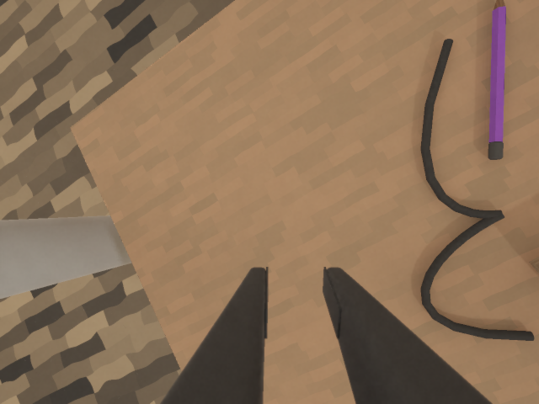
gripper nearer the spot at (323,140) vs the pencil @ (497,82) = spot at (323,140)
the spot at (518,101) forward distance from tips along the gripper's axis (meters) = 0.100
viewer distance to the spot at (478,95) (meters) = 0.200
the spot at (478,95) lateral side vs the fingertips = right
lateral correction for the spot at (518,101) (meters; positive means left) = -0.157
